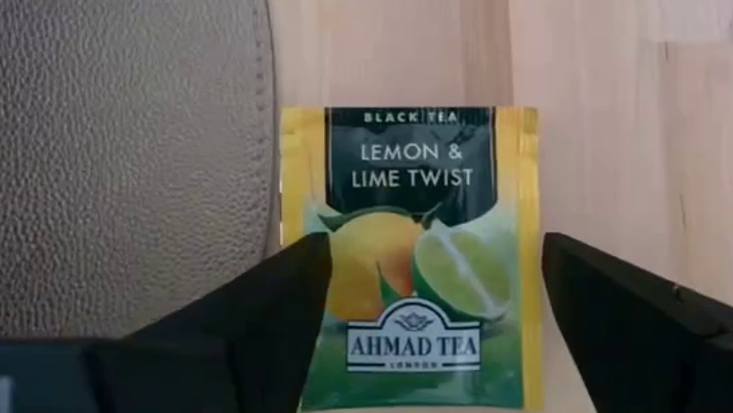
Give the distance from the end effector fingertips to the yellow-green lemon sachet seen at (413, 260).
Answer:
0.009 meters
